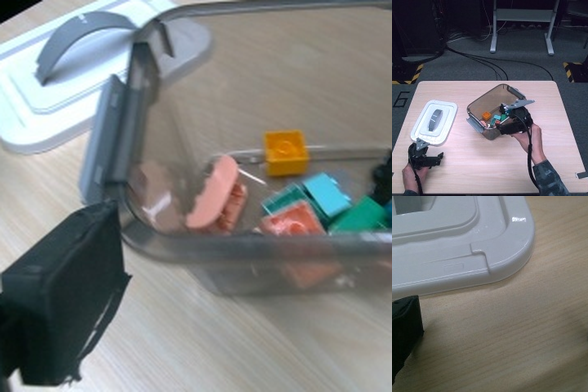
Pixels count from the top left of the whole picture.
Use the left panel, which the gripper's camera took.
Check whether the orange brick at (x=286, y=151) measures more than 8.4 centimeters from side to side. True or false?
False.
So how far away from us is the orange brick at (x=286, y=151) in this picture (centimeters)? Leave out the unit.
29.1
